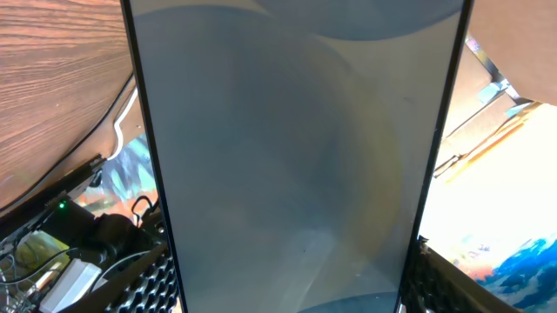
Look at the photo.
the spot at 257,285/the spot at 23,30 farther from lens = the spot at 23,30
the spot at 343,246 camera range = 9 centimeters
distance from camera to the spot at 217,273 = 9 centimeters
